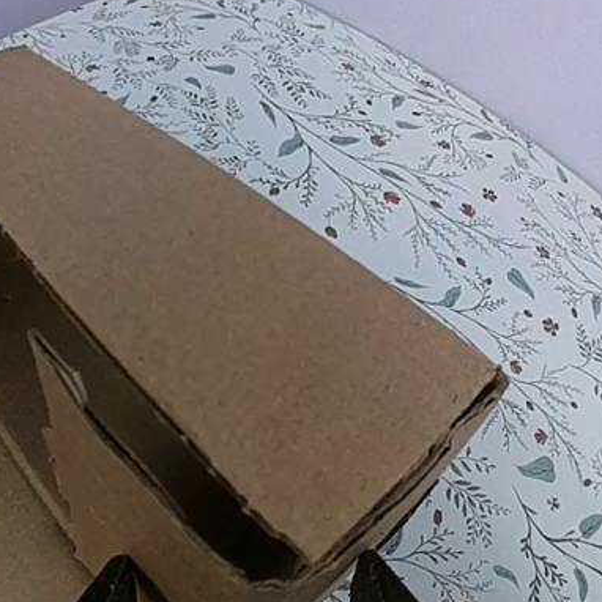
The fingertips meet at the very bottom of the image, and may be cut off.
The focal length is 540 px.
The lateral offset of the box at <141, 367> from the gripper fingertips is 1.3 cm left.
